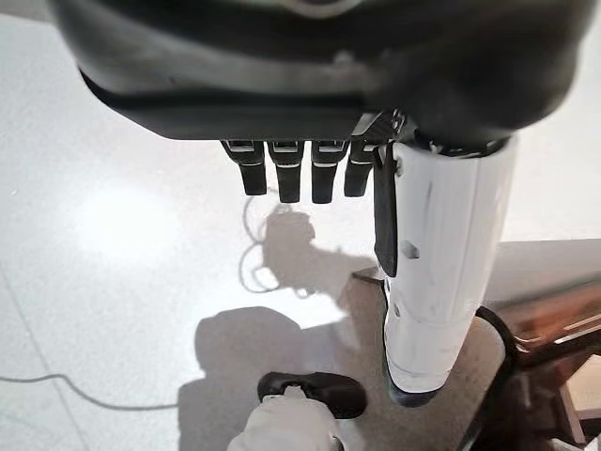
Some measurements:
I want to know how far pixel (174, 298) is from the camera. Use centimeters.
Roughly 55.5 centimeters.

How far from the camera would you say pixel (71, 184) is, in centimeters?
Roughly 58.4 centimeters.

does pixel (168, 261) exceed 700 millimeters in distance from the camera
No.

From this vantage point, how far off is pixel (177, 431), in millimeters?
Roughly 506 millimeters.

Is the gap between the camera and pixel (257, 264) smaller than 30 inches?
Yes.

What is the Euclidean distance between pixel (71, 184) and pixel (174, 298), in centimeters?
Roughly 29.9 centimeters.

